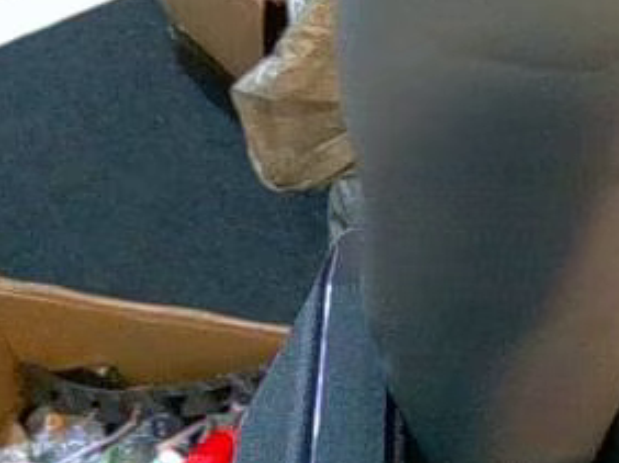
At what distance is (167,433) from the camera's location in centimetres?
89.9

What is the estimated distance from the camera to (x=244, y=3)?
1.224 metres

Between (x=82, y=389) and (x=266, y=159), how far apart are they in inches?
12.46

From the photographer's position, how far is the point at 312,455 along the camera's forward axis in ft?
0.228

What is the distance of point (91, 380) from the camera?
100.8 cm

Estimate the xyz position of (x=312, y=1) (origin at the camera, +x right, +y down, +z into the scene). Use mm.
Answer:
(3, -219, 838)

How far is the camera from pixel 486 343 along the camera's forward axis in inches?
2.49

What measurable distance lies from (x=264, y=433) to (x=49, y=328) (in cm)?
96.4

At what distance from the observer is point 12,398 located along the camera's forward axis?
3.440 ft

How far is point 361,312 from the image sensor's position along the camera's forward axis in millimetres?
78

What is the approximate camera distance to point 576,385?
0.211 ft

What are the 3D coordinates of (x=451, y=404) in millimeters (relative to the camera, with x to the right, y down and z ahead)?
(11, 13, 69)

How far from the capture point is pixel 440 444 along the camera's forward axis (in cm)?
7.2

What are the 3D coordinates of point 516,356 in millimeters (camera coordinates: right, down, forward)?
(15, 9, 63)
